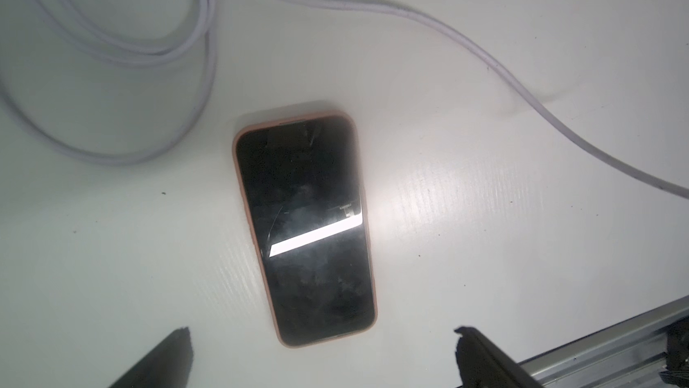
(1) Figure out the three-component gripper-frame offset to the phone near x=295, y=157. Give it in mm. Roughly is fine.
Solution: Move the gripper 16 mm left, 27 mm up and 89 mm forward.
